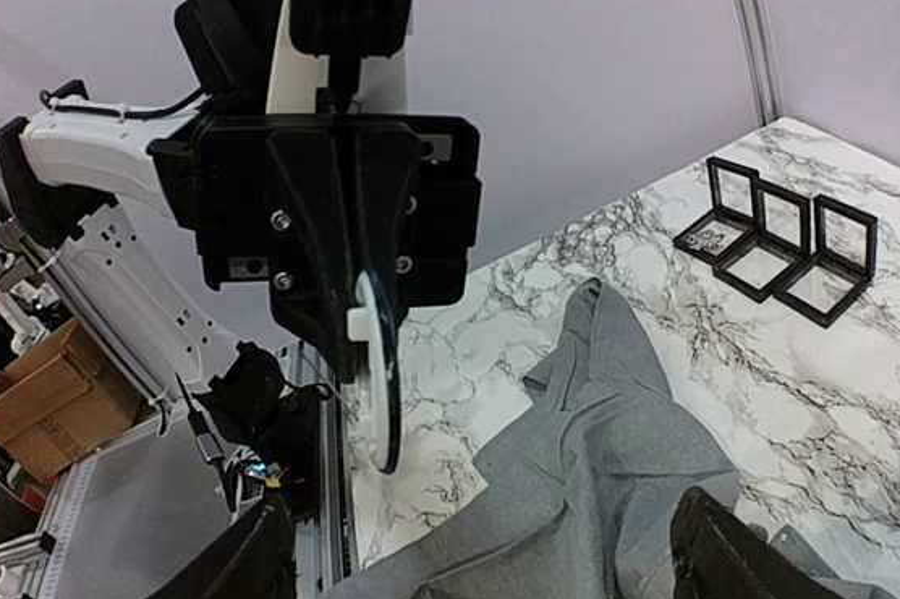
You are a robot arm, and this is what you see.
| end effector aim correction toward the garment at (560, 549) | 6.0 cm right / 25.5 cm down |
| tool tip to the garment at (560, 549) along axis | 15.9 cm |
